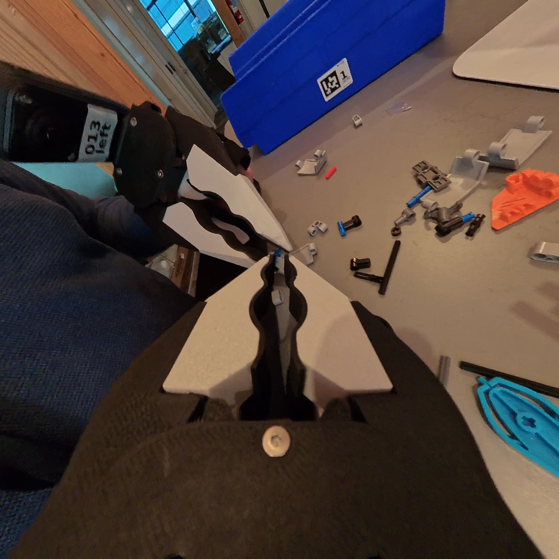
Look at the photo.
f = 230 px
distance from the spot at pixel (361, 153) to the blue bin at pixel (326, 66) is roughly 0.136 metres
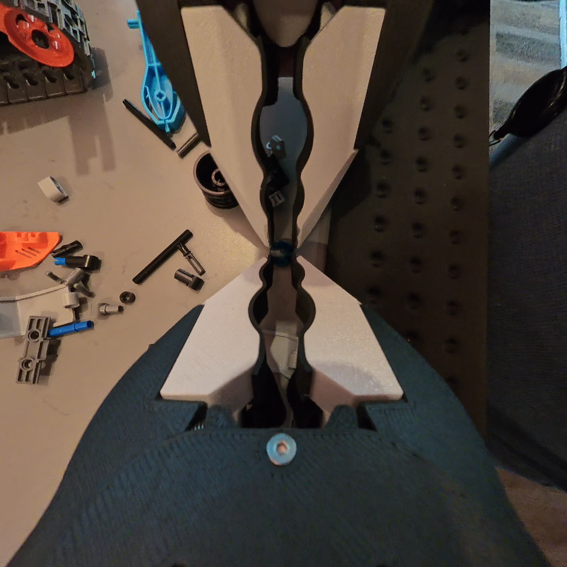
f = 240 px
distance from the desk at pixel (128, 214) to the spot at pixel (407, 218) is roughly 0.178 metres
